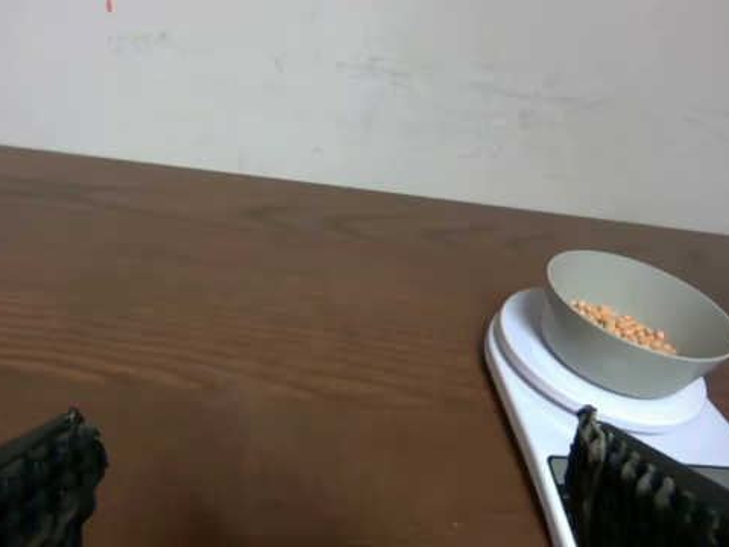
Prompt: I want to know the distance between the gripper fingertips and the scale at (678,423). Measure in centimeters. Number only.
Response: 30

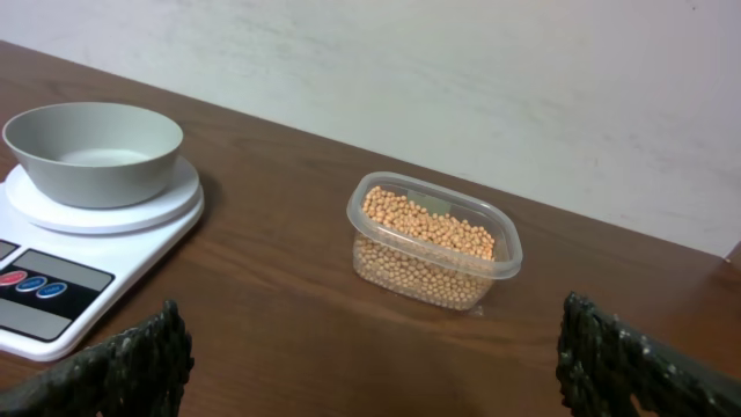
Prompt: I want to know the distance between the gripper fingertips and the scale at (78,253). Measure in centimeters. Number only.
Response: 28

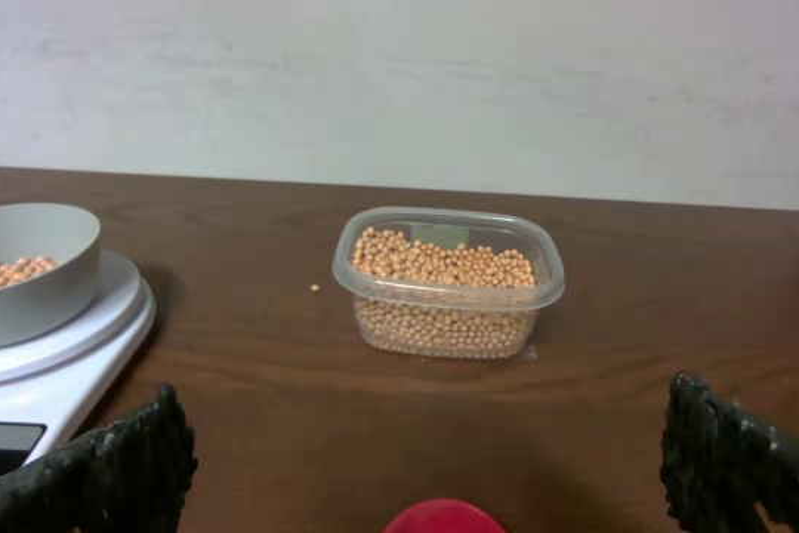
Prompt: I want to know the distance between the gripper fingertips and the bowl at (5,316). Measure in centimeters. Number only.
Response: 28

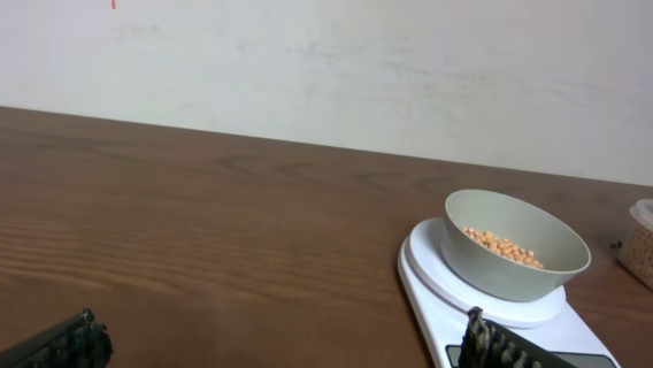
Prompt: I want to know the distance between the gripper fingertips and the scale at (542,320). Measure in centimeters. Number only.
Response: 30

